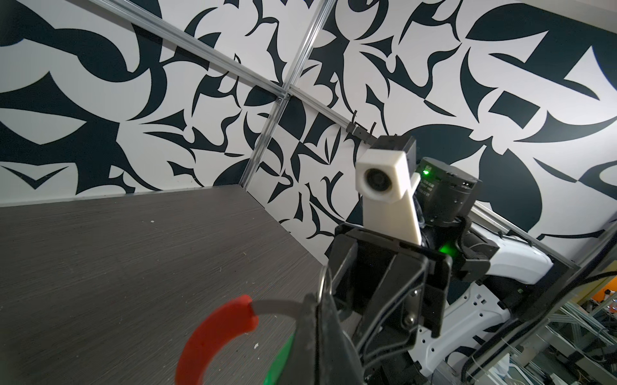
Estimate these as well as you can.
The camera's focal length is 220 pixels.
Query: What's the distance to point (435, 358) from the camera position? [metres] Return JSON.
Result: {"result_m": 0.408}
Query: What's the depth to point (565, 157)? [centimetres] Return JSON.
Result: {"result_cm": 55.3}
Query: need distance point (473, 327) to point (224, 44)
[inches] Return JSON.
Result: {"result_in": 33.4}
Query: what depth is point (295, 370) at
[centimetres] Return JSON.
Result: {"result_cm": 5.9}
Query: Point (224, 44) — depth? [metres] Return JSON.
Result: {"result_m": 0.602}
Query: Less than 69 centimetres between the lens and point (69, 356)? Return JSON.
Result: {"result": true}
